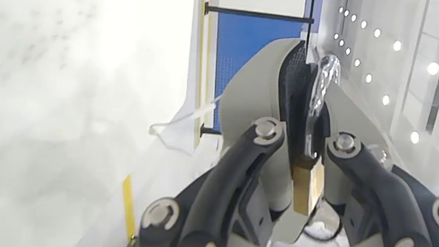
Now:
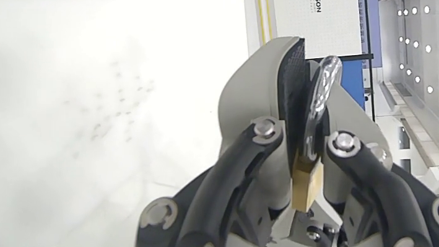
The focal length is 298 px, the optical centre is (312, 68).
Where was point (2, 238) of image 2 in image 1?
out of view
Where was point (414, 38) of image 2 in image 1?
[353, 11]
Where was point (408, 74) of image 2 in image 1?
[341, 45]
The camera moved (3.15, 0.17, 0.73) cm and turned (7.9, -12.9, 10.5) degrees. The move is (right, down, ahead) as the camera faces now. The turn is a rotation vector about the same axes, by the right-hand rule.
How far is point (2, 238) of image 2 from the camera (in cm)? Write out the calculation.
In image 1: out of view, so can't triangulate
Estimated depth ≈ 19.5 cm
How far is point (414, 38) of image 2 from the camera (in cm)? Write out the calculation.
In image 1: (353, 11)
Lens distortion: small
With the camera's turn undone = (353, 11) rotated by (-7.9, 12.9, -10.5) degrees = (415, 38)
Parallax in x = 415 − 414 = 1 px, too small to triangulate
Estimated depth ≈ 920.5 cm
